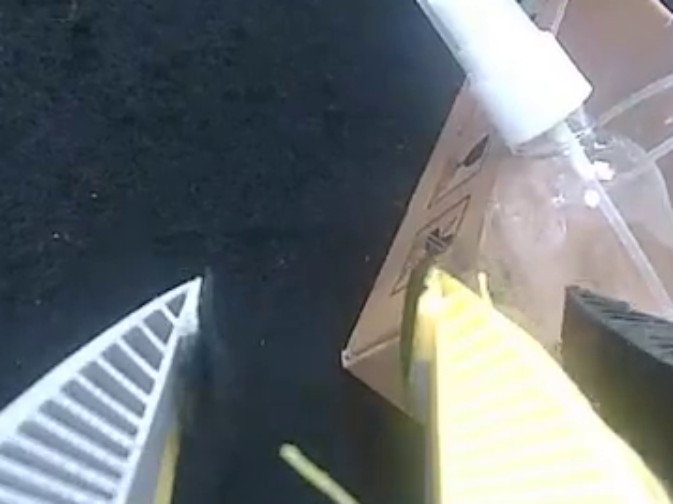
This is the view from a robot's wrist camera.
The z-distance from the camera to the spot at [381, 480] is 8.3 inches.
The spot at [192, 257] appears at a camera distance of 8.1 inches.
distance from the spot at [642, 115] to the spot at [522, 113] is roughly 2.1 inches
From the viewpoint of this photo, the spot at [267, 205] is 8.8 inches away.
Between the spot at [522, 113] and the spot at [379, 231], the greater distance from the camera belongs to the spot at [379, 231].
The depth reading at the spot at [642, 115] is 8.9 inches.
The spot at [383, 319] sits 8.3 inches from the camera.
